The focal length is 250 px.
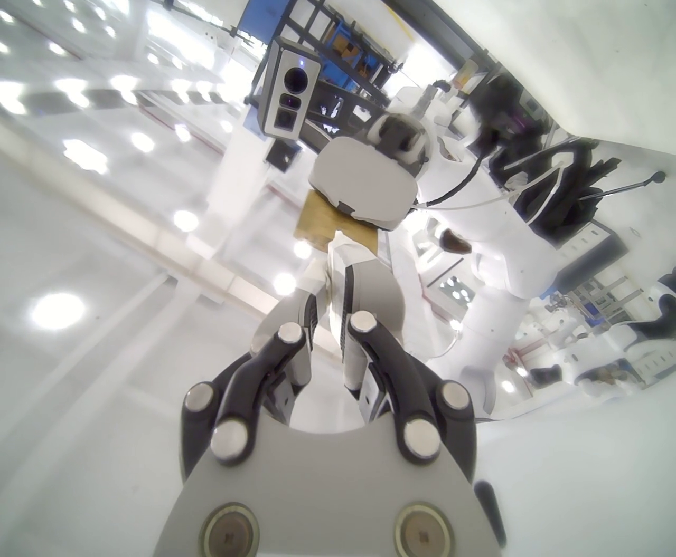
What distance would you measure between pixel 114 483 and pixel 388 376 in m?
2.838

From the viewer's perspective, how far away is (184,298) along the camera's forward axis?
10.927 feet

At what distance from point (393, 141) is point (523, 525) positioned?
0.414m

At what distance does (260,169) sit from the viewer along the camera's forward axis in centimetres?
419.9

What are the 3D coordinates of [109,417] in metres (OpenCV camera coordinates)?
(-1.899, 1.271, 2.017)

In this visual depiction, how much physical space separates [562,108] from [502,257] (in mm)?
265

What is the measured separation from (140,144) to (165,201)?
1237mm

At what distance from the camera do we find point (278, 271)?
4614mm

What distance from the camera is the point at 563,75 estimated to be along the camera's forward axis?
0.308 meters

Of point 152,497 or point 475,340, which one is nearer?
point 475,340

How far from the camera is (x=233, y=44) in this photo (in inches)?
146.31

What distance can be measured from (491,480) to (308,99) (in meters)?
0.468

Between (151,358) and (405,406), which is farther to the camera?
(151,358)

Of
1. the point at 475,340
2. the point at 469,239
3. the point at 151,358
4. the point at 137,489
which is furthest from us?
the point at 151,358

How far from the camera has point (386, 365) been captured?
0.076m

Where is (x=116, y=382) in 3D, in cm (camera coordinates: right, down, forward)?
(-196.7, 104.4, 219.8)

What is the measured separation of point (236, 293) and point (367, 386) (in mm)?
4190

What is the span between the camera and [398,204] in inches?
5.44

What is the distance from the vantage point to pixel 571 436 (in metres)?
0.285

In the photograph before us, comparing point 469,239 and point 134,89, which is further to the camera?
point 134,89

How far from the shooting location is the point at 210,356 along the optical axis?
306.9 centimetres

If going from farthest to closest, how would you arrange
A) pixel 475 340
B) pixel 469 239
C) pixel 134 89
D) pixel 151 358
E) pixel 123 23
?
pixel 134 89 > pixel 123 23 > pixel 151 358 > pixel 475 340 > pixel 469 239

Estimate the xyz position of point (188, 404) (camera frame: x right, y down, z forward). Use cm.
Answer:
(-3.9, 3.7, 6.7)
